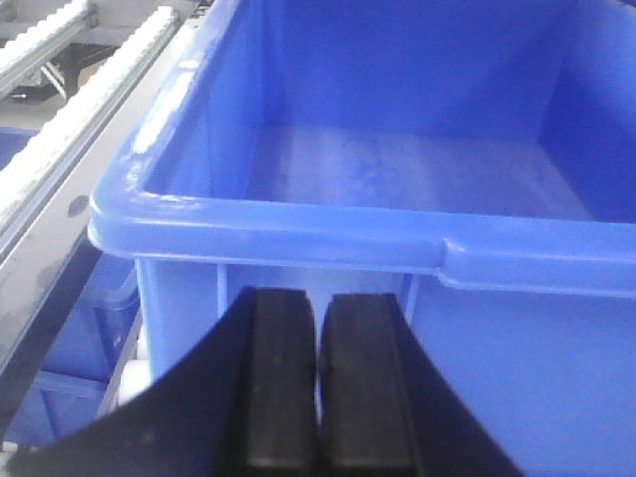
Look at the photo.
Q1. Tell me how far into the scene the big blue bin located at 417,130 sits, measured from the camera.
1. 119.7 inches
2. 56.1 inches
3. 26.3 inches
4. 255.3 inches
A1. 3

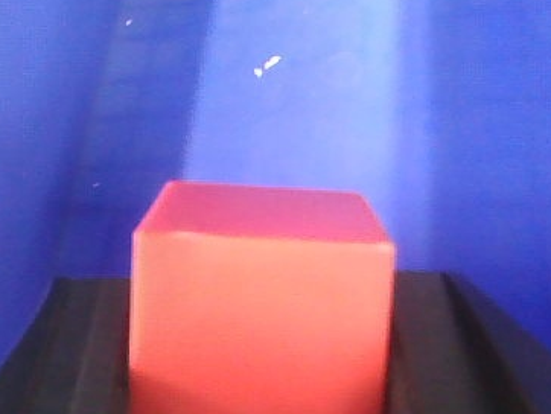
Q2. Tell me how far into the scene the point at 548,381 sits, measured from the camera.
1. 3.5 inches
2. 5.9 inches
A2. 1

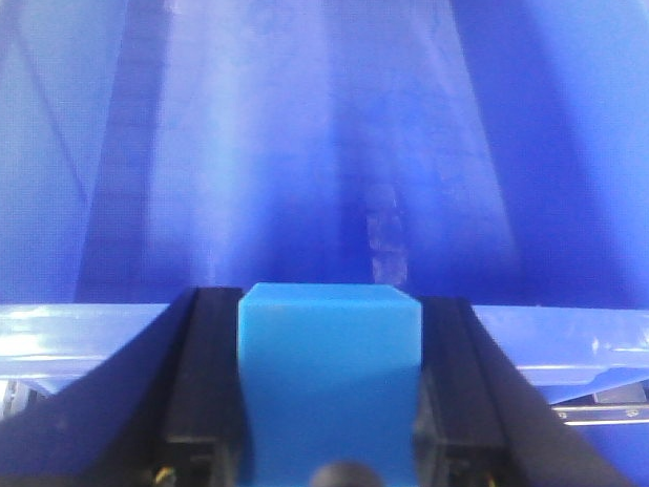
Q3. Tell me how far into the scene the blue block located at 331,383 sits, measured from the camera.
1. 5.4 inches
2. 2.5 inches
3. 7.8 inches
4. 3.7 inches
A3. 4

